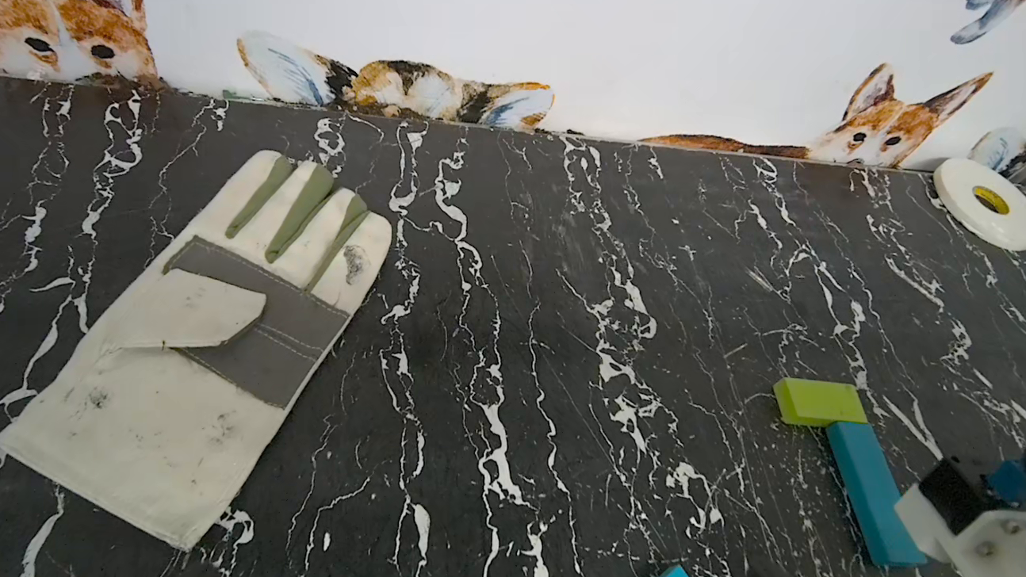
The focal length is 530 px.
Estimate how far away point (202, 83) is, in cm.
48.0
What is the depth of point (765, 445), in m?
0.386
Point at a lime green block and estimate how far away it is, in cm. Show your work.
Pixel: (814, 403)
Edges: (777, 399), (862, 407)
Span in the image = √((862 − 777)² + (407 − 399)²) = 85 px
True span ≈ 6.7 cm
Depth = focal length × true span ÷ span in the image = 530 × 6.7 ÷ 85 = 41.8 cm
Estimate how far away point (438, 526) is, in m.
0.312
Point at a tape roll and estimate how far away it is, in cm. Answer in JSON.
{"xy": [989, 204], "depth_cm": 60.7}
